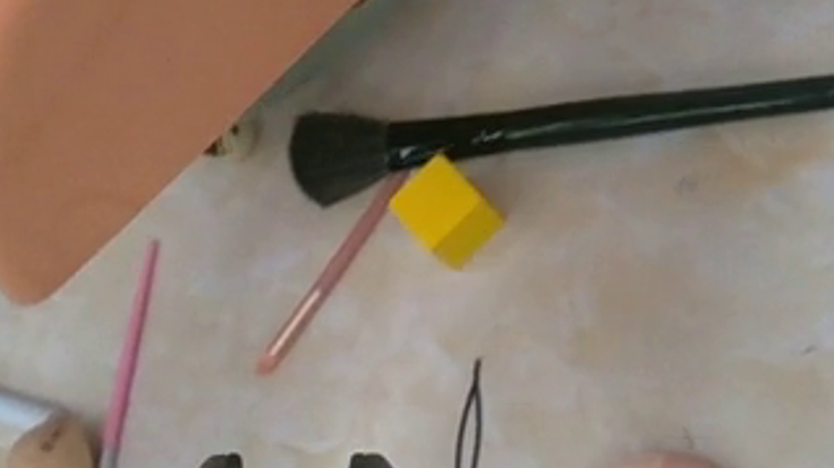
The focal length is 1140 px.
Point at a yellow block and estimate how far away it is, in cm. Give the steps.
Location: (445, 215)
Edges: (411, 177), (479, 245)
Apparent size = sqrt((479 - 411)^2 + (245 - 177)^2) = 96 px
True size ≈ 3.3 cm
Depth = focal length * true size / apparent size = 1140 * 3.3 / 96 = 39.2 cm
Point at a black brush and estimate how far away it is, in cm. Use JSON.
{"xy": [354, 150], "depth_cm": 41.2}
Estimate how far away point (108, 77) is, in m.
0.22
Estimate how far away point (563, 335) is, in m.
0.37
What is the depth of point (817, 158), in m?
0.35
